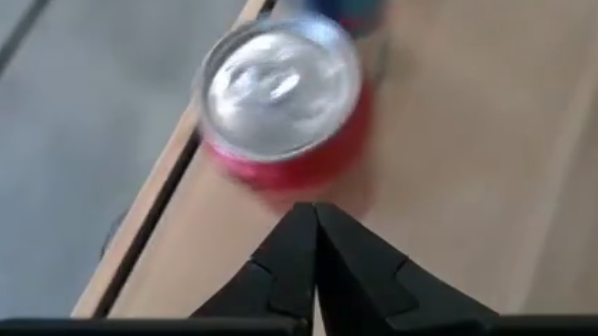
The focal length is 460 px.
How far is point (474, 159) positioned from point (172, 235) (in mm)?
171

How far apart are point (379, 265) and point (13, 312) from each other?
1449 millimetres

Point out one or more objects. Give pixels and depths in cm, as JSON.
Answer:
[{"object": "red can", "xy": [278, 97], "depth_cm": 14.1}]

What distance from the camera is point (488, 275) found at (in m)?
0.233

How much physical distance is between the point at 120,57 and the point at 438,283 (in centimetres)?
149.5

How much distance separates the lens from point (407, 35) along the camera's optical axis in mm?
276

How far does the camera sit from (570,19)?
10.36 inches

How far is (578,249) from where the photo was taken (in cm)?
27.0

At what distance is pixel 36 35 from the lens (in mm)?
1492

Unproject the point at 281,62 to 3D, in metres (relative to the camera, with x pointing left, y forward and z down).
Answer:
(0.006, 0.144, -0.033)

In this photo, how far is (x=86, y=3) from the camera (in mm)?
1491

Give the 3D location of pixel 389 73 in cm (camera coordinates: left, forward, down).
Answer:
(-5.3, 27.1, -5.5)

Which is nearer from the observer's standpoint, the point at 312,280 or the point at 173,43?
the point at 312,280

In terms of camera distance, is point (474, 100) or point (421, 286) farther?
point (474, 100)

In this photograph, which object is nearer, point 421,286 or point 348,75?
point 421,286

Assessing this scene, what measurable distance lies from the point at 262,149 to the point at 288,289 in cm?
8.0

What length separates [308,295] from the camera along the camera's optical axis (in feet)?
0.214

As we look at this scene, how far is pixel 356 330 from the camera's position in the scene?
0.073m
